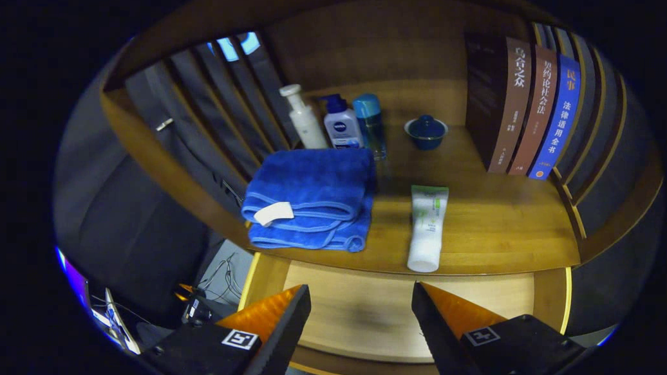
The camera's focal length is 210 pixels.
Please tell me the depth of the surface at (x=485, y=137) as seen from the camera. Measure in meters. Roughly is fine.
0.27
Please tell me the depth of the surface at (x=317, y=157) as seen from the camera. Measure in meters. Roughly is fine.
0.33
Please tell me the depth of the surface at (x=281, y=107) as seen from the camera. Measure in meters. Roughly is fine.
0.41
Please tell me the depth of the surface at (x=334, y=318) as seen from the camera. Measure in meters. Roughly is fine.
0.31
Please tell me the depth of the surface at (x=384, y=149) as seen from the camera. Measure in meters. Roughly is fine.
0.38
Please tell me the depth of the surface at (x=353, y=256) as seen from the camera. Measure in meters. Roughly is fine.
0.26
